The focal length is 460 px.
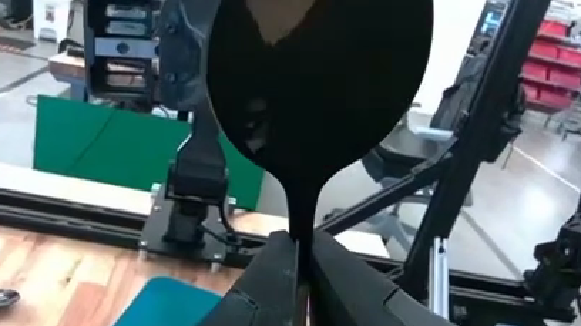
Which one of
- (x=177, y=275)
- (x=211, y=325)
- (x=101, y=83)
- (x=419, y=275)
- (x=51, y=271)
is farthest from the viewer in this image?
(x=419, y=275)

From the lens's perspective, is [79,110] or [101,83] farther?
[79,110]

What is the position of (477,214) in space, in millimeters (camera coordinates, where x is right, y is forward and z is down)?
(1377, 3501, 382)

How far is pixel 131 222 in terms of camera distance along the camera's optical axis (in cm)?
70.9

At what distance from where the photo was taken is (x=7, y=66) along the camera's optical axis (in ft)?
13.435

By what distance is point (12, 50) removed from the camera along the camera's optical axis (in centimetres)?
456.4

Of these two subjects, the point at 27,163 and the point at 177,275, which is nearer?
the point at 177,275

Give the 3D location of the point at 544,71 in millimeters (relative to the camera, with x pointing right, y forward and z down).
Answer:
(2894, 5488, -1040)

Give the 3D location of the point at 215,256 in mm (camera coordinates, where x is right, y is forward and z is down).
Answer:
(-111, 671, 139)

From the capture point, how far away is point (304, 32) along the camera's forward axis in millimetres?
94

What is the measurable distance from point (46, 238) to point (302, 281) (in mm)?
663

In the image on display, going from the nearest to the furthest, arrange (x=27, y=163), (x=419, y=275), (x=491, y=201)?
(x=419, y=275), (x=27, y=163), (x=491, y=201)

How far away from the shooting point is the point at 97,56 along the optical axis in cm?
24.9

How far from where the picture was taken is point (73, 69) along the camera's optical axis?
5.222 feet

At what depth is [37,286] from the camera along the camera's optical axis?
0.549 metres

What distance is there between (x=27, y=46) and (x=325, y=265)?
5.705 m

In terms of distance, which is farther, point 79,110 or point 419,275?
point 79,110

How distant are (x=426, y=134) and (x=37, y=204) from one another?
186.9 centimetres

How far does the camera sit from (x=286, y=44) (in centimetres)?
9.4

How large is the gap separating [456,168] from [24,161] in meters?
2.619

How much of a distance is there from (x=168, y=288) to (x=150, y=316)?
3.8 cm

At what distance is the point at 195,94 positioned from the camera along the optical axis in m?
0.237
